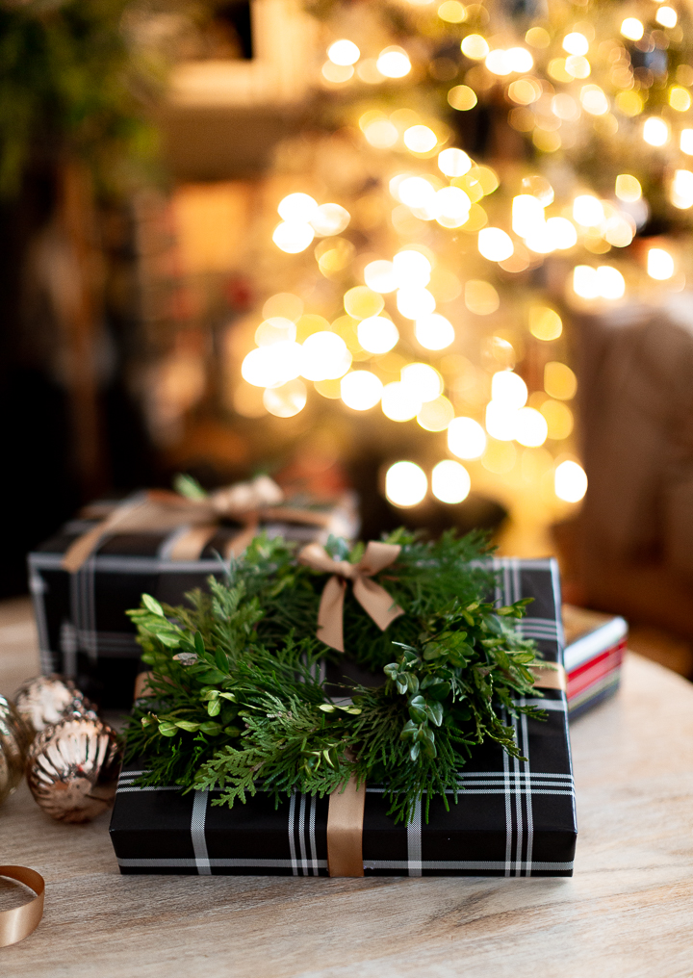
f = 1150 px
> What would you say the width of the gift topper wreath at x=281, y=694 is?
About 0.258 m
> What's the grasp width for the rose gold ornament at x=74, y=769?
About 0.057 m
> How far from the camera would you say the rose gold ornament at x=74, y=769 is?
About 0.734 m
